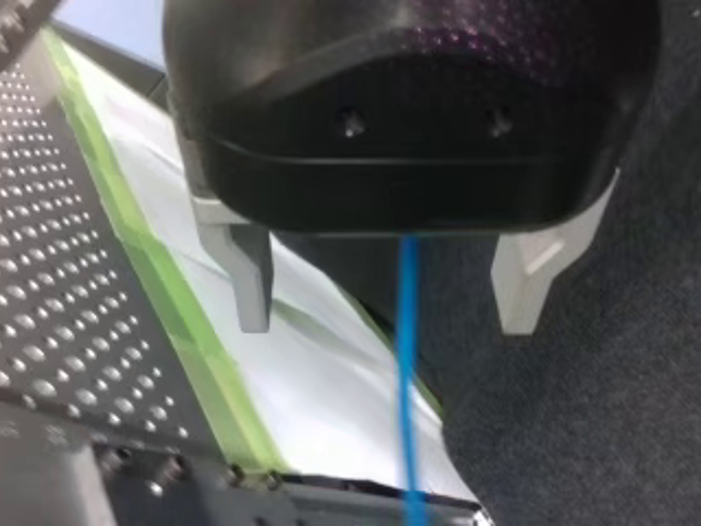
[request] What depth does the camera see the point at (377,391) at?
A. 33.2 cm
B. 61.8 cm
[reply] B.
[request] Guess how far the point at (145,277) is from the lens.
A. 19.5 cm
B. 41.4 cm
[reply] B.
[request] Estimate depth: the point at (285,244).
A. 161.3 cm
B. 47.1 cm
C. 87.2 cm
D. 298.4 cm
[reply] C.
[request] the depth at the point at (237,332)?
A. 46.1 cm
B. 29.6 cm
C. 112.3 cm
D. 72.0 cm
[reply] A.
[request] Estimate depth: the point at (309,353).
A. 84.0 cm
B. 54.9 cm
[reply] B.
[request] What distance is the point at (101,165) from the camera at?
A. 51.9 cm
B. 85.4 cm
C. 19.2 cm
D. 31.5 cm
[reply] A.
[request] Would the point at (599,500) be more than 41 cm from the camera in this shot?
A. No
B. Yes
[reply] B.
